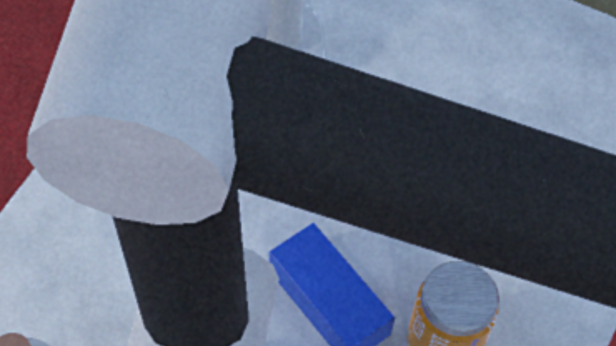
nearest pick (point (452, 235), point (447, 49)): Point (452, 235)
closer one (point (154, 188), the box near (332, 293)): Point (154, 188)
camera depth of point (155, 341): 0.73 metres
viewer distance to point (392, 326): 0.97 metres
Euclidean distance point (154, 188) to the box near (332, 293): 0.48 metres
